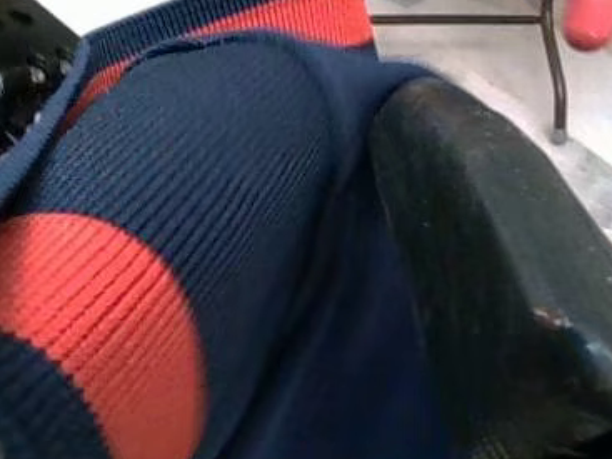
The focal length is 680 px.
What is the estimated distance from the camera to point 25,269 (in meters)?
0.06

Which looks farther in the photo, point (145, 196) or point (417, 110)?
point (417, 110)

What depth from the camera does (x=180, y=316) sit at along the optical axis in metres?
0.06

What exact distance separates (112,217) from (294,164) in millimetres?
25

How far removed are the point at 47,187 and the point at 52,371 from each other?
0.02 meters

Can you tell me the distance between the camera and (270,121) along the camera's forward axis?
0.258 ft

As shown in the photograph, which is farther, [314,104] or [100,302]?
[314,104]

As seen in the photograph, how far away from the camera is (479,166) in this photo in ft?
0.22

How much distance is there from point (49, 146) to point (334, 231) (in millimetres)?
42

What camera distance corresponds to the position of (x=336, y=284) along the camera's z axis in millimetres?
98

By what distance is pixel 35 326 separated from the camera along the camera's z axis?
6.3 centimetres

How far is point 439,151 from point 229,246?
0.03m

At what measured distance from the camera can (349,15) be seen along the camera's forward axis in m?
0.11

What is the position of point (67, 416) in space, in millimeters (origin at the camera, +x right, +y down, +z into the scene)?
(-23, 18, 66)

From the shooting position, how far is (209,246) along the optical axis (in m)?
0.07

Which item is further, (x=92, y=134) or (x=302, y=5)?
(x=302, y=5)

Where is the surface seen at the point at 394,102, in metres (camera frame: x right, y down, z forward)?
(0.012, -0.017, 0.089)

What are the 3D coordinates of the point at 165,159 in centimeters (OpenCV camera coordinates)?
(-1.4, -0.7, 6.5)

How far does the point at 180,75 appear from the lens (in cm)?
7.8

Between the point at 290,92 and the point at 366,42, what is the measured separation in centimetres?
3.4

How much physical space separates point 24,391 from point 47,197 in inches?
0.75
